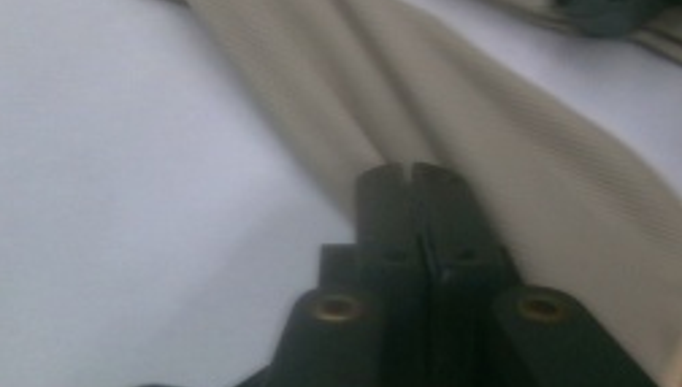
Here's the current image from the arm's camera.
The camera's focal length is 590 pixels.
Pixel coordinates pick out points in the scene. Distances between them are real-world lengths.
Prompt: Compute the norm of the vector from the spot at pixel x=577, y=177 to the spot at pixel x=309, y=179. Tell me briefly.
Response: Roughly 50 mm in a straight line.

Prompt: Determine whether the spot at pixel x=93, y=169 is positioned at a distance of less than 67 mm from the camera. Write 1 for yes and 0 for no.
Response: 0

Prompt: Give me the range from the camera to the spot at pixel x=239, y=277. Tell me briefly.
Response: About 100 mm.

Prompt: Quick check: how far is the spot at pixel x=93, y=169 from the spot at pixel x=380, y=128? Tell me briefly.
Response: Around 53 mm, point to point.

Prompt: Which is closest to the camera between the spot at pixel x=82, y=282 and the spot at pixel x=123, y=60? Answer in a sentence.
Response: Pretty sure it's the spot at pixel x=82, y=282.

